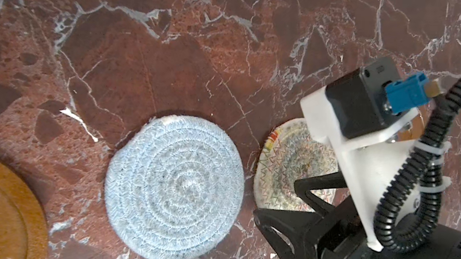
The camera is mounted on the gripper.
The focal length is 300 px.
> Can the hand, opened 2 inches, get around the blue coaster? Answer in JSON.
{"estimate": false}
